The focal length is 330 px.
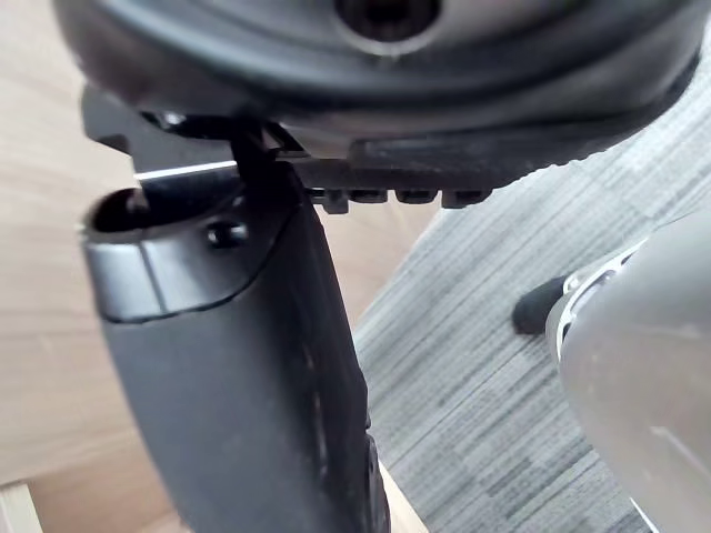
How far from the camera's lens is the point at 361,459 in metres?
0.077

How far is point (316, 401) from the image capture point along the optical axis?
0.061 metres

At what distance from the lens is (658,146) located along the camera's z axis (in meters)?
0.494

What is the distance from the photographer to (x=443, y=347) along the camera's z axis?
581mm

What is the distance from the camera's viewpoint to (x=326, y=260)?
7.1 centimetres

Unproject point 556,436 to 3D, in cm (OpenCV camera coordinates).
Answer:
(29.3, 24.6, 50.0)

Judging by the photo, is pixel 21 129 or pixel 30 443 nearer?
pixel 21 129

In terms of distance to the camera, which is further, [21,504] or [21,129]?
[21,504]

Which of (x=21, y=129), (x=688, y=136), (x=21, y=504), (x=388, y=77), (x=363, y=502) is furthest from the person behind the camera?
(x=688, y=136)

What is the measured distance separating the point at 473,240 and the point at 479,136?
0.559m

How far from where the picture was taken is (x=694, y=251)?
15.1 centimetres

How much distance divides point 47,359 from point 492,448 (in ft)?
1.856

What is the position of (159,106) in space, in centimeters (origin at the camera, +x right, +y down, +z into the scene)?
(-3.0, -2.5, 5.0)

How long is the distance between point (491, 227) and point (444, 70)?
575 mm

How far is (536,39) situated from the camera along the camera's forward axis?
41 mm

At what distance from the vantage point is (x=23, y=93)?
0.131 meters

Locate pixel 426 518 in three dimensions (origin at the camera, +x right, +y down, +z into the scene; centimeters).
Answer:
(11.0, 41.0, 55.9)

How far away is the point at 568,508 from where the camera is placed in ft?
1.586

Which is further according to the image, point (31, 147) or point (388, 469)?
point (388, 469)

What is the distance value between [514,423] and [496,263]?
255 mm

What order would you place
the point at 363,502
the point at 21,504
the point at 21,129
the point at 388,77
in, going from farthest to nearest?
the point at 21,504 > the point at 21,129 > the point at 363,502 > the point at 388,77

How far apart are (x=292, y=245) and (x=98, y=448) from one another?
0.347 metres

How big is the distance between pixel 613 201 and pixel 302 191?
60.3 centimetres
